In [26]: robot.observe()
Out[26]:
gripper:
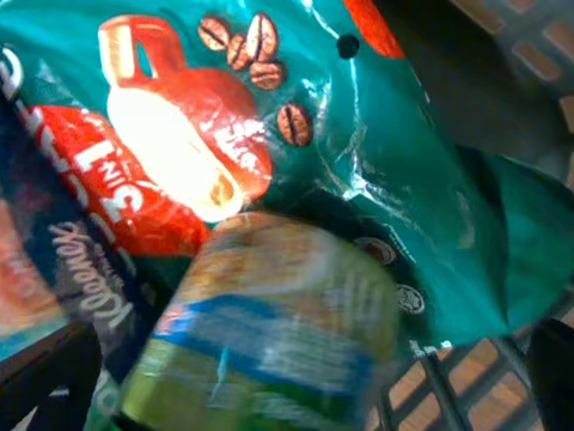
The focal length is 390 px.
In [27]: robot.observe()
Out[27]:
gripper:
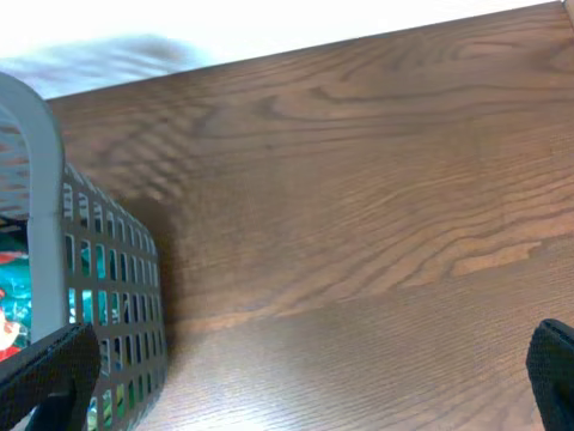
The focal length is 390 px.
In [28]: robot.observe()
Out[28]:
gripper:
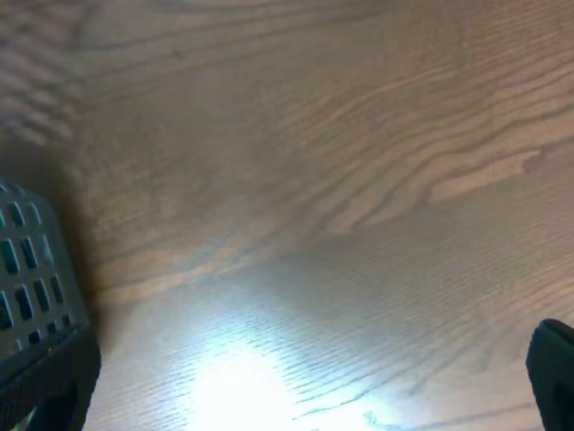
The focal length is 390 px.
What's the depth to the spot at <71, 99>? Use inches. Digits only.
15.5
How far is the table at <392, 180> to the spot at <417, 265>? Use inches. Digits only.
3.5
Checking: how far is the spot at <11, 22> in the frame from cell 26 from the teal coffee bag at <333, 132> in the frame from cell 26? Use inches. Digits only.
4.0
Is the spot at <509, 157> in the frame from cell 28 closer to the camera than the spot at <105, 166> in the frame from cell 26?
No.
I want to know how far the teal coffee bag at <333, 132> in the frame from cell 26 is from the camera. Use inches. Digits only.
4.2
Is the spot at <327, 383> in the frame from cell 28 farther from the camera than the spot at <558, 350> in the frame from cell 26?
Yes.
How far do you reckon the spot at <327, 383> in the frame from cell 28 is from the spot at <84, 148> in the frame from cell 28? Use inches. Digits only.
13.3
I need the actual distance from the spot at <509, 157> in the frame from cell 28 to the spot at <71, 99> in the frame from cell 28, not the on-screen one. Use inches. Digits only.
17.2
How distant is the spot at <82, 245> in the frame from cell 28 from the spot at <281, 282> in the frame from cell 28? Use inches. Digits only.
7.9
